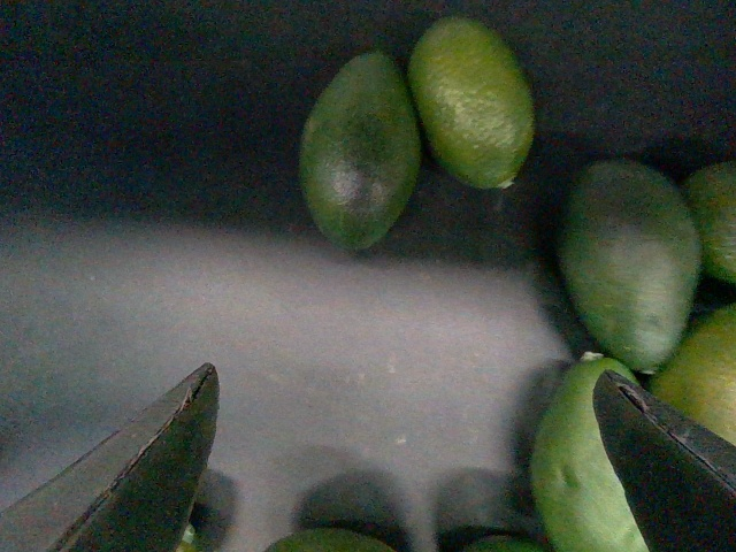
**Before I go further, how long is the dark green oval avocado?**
Roughly 4 in.

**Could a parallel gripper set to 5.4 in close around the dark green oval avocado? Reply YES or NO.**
YES.

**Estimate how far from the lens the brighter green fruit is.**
Roughly 8 in.

